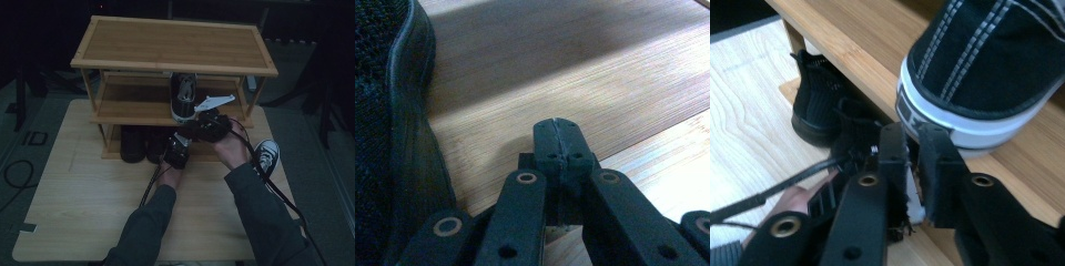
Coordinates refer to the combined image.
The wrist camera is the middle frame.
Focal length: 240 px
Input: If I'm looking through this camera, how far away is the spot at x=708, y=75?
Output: 0.142 meters from the camera.
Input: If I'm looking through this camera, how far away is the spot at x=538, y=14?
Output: 0.176 meters from the camera.
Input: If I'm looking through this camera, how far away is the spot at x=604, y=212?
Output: 0.061 meters from the camera.
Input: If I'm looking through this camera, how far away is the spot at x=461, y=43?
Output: 0.161 meters from the camera.
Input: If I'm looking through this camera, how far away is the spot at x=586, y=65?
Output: 0.148 meters from the camera.
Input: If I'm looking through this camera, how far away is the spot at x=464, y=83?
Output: 0.142 meters from the camera.
